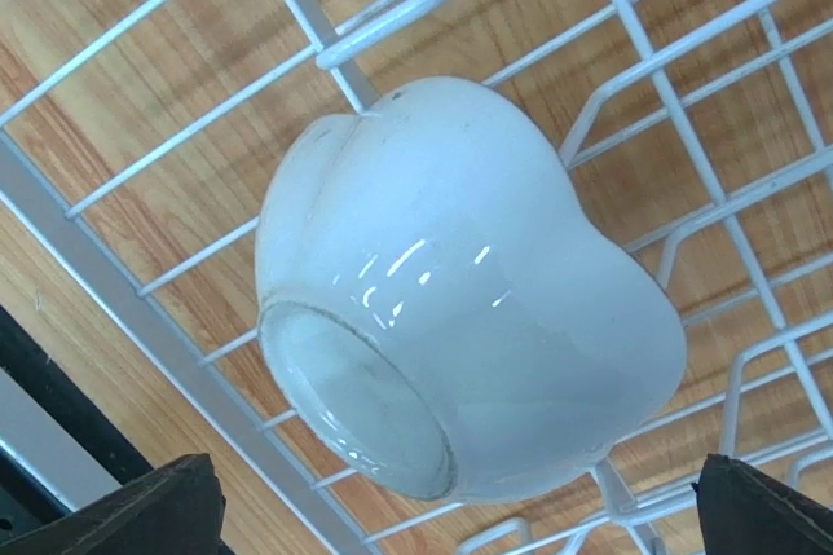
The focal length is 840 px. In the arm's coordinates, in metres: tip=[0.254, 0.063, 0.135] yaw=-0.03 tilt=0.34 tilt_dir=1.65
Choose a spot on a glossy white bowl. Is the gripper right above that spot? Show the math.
Glossy white bowl: pixel (474, 334)
Going straight down, the gripper lands at: (458, 452)
Error right in the picture ≈ 0.003 m
Error up in the picture ≈ 0.024 m
Picture right, in the arm's axes = (cos(yaw), sin(yaw)) = (cos(-0.03), sin(-0.03)) = (1.000, -0.030)
Picture up, in the arm's axes = (-sin(yaw), cos(yaw)) = (0.030, 1.000)
Move = error right × picture right + error up × picture up = 0.003 × (1.000, -0.030) + 0.024 × (0.030, 1.000) = (0.004, 0.024) m
New position = tip + move = (0.254, 0.063) + (0.004, 0.024) = (0.258, 0.087) m
Length of the move = √(0.004² + 0.024²) = 0.024 m
Lined up (within 0.02 m)? 0.024 ≥ 0.02, so no
